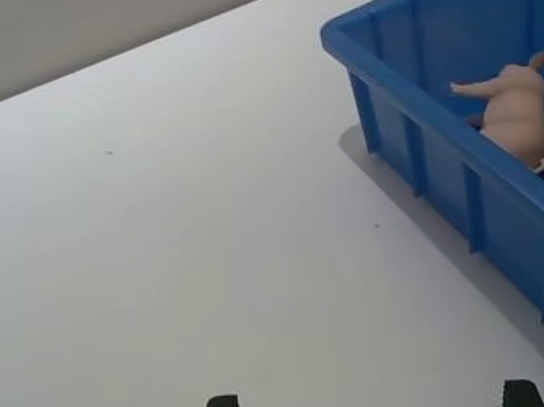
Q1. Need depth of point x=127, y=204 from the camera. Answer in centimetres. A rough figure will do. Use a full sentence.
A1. Relative to the camera, point x=127, y=204 sits at a depth of 37 centimetres.

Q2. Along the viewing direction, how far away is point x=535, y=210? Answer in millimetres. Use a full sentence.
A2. In camera coordinates, point x=535, y=210 has a depth of 191 millimetres.

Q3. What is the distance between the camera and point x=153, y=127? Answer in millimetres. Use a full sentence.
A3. The camera is separated from point x=153, y=127 by 420 millimetres.

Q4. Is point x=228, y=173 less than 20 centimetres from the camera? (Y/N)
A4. N

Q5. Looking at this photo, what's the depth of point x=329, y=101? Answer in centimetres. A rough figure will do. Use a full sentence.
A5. In this image, the depth of point x=329, y=101 is roughly 39 centimetres.

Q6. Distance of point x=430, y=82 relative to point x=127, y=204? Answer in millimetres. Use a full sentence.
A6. distance from point x=127, y=204 to point x=430, y=82 is roughly 181 millimetres

